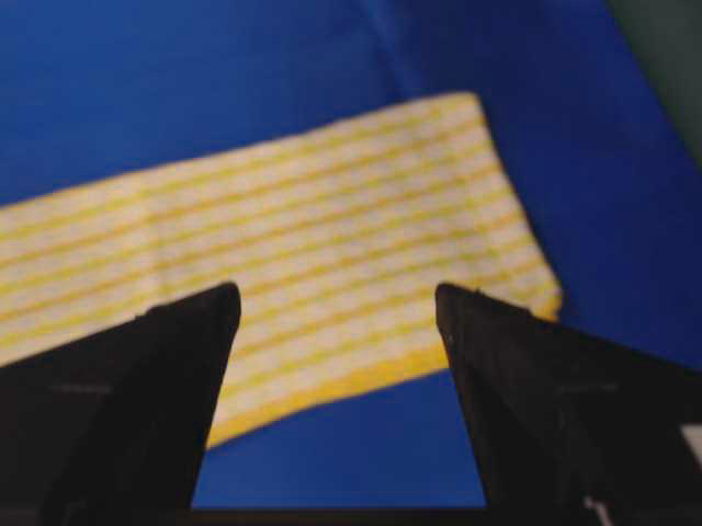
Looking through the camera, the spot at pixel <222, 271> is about 327 mm away.
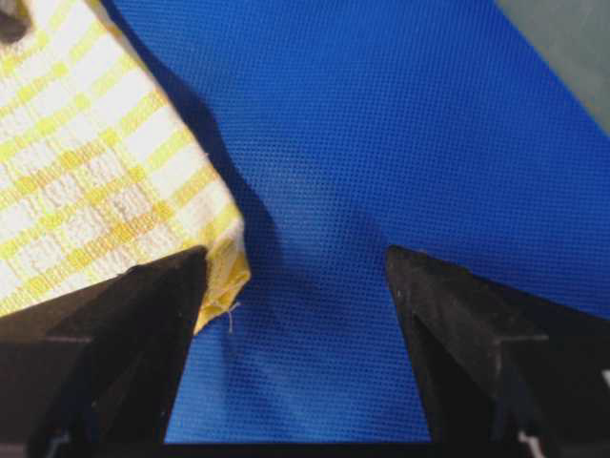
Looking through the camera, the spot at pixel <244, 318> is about 169 mm away.
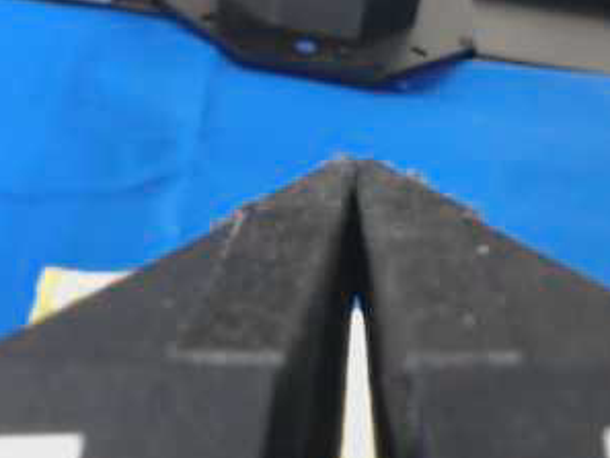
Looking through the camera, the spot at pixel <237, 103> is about 692 mm away.
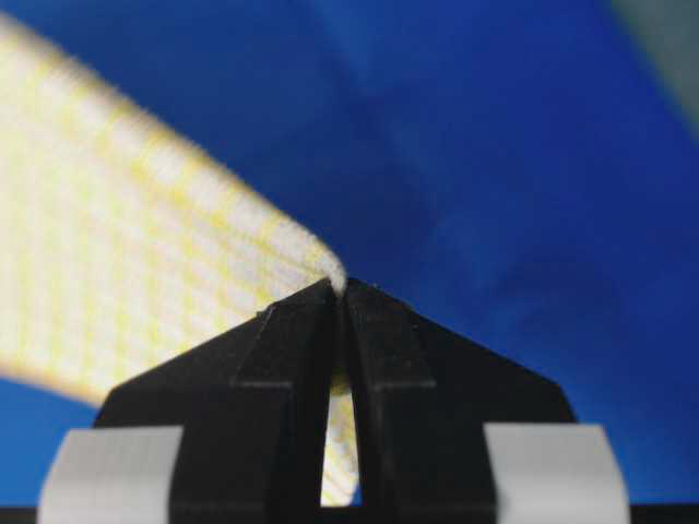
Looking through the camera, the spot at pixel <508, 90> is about 315 mm away.
